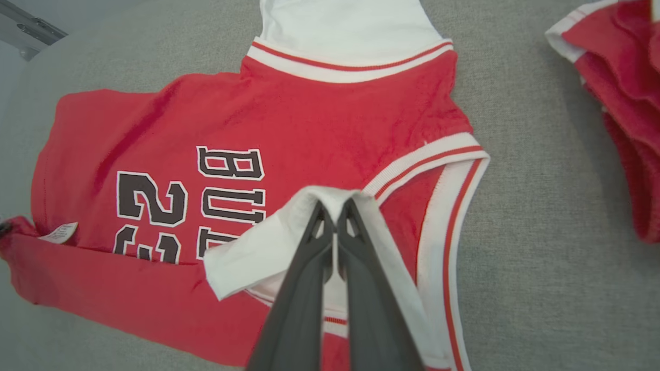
Is pixel column 215, row 65 more remote from the camera than pixel column 597, row 359? True or false?
=> true
Find the depth of pixel column 559, row 247. Measure in millimetres. No need to be exact.
=> 148
Is pixel column 390, row 92 out past 400 mm from the camera? True or false?
=> false
